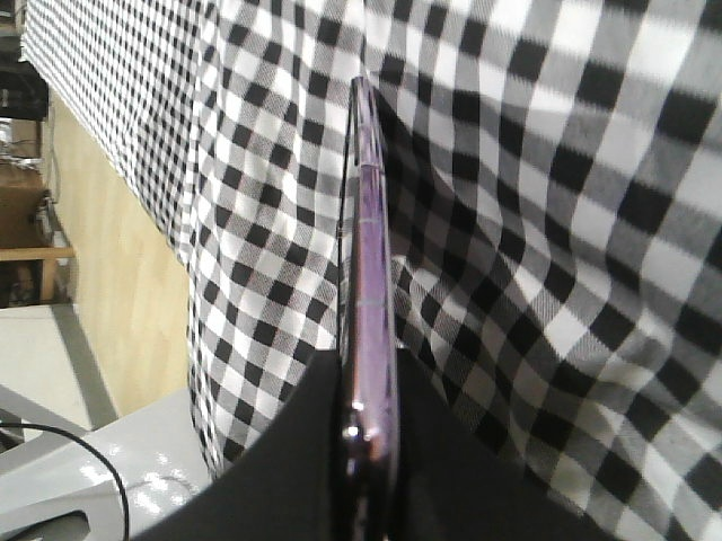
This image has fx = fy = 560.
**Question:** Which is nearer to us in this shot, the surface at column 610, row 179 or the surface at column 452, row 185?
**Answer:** The surface at column 610, row 179.

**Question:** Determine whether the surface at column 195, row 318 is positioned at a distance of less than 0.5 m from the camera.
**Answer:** Yes.

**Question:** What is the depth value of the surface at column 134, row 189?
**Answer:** 0.647 m.

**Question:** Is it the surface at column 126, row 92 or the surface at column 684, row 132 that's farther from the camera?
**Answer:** The surface at column 126, row 92.

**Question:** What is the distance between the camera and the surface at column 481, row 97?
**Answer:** 0.169 m.

